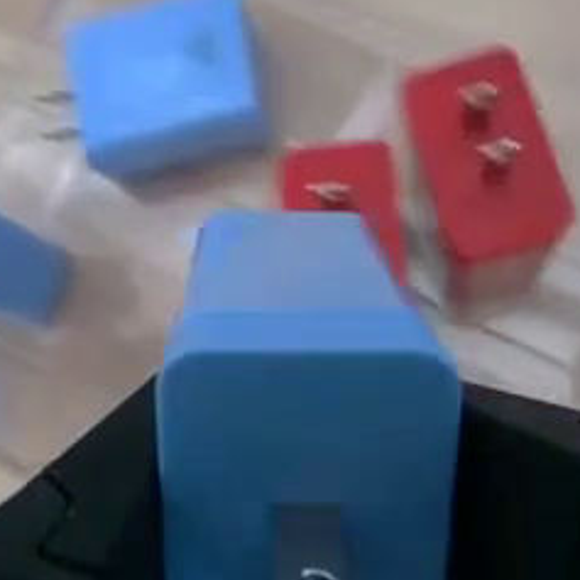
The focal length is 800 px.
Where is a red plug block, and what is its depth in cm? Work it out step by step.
Pixel: (485, 157)
Edges: (430, 189), (556, 157)
Size in pixels = √((556 - 430)² + (189 - 157)²) = 130 px
Physical size ≈ 2.8 cm
Depth = focal length × physical size / size in pixels = 800 × 2.8 / 130 = 17.2 cm
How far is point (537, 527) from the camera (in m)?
0.064
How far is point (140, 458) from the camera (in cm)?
7.6
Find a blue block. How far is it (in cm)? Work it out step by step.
Pixel: (165, 84)
Edges: (76, 104), (254, 60)
Size in pixels = √((254 - 76)² + (104 - 60)²) = 183 px
Physical size ≈ 5.5 cm
Depth = focal length × physical size / size in pixels = 800 × 5.5 / 183 = 24.0 cm
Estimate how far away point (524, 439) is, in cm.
7.0
